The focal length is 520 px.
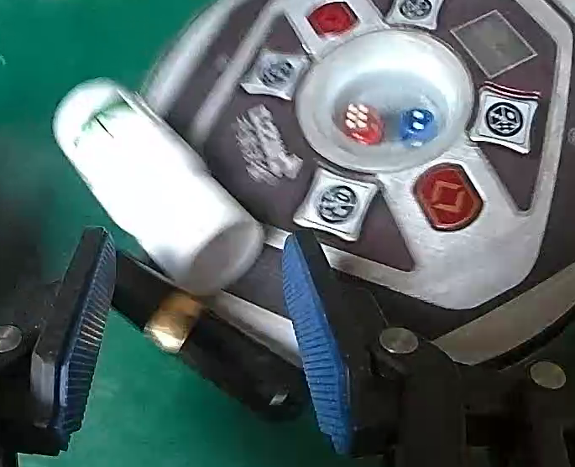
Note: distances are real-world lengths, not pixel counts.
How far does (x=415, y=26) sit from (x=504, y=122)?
2.20 inches

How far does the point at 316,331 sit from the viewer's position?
94mm

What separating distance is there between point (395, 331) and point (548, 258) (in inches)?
3.03

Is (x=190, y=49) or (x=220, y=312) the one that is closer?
(x=220, y=312)

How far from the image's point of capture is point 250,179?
0.176m

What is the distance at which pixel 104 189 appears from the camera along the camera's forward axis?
6.10 inches

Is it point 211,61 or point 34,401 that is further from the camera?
point 211,61

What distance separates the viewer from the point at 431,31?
18.3 cm

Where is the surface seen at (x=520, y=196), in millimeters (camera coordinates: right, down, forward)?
(72, -8, 148)

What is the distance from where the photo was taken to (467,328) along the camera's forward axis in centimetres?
13.8

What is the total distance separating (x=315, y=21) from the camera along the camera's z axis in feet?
0.659

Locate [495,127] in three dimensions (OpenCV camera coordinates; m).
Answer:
(0.070, -0.032, 0.160)

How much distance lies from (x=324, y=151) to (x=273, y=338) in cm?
6.5

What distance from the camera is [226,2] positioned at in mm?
221

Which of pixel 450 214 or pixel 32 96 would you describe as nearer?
pixel 450 214

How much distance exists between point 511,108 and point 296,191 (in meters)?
0.079

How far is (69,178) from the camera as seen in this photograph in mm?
199

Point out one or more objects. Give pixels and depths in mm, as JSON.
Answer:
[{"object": "round silver control panel", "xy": [522, 270], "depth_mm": 140}]
